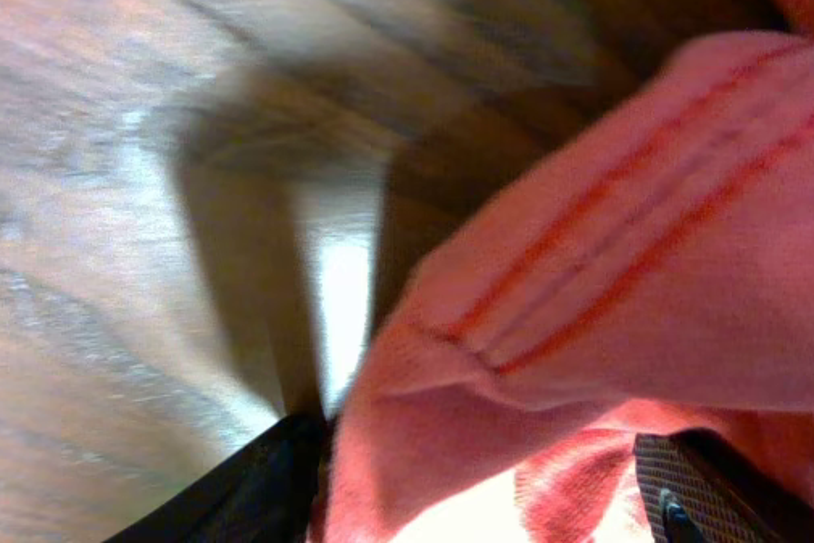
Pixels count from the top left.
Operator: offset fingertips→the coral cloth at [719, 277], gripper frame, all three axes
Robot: right 29 millimetres, up 43 millimetres and back 17 millimetres
